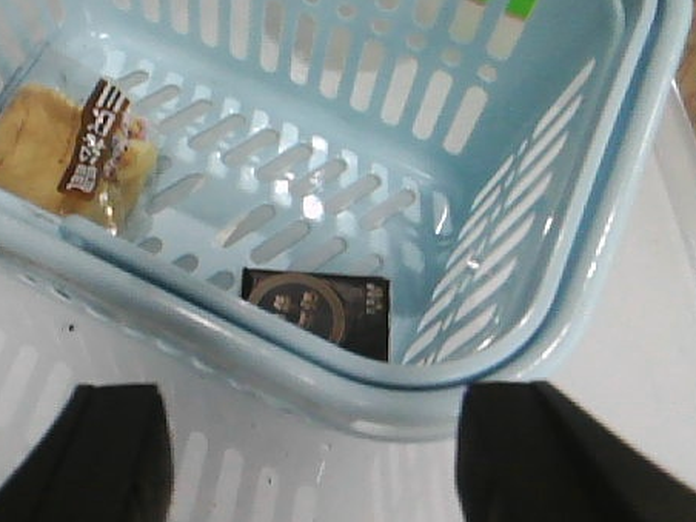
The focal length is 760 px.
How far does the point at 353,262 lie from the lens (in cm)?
41.0

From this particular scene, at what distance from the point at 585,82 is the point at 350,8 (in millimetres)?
130

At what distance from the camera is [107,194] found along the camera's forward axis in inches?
13.94

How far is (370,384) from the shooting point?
200 millimetres

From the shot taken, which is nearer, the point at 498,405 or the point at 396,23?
the point at 498,405

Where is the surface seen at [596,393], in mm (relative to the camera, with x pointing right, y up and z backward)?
(128, -68, -408)

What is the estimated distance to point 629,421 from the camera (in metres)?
0.403

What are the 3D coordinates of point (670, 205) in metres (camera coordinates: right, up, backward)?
(0.188, 0.033, -0.461)

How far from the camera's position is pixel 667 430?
40.4 cm

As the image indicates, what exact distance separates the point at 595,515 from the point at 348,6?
0.321 metres

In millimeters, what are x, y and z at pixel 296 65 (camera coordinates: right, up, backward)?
(-29, 108, -417)

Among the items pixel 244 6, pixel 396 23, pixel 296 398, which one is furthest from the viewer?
pixel 244 6

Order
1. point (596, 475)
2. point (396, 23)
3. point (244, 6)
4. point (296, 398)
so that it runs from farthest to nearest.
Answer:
point (244, 6), point (396, 23), point (296, 398), point (596, 475)

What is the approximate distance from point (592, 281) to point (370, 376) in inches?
2.75

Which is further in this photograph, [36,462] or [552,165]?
[552,165]

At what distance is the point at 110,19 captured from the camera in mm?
441

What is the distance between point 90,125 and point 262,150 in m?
0.110

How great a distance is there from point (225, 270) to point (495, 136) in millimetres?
155

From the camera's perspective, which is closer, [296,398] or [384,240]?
[296,398]

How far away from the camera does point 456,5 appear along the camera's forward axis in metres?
0.343

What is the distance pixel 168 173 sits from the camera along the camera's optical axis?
41.8cm

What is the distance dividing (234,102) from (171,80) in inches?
1.59

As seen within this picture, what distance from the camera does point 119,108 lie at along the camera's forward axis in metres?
0.353
